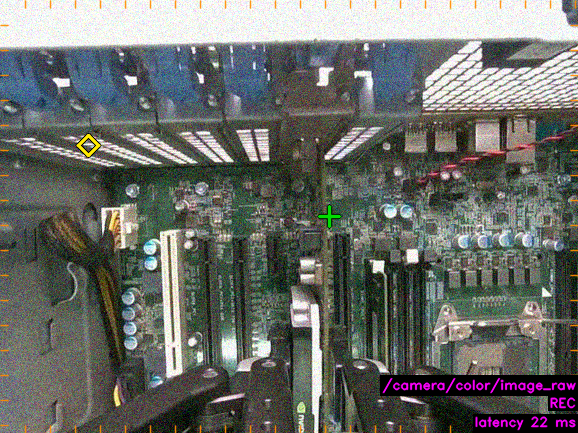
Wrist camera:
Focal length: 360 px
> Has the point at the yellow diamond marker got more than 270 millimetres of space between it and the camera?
No.
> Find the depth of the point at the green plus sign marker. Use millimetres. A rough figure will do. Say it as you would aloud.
Two hundred nineteen millimetres.
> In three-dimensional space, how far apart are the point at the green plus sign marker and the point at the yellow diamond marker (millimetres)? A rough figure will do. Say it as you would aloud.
One hundred thirty-four millimetres.
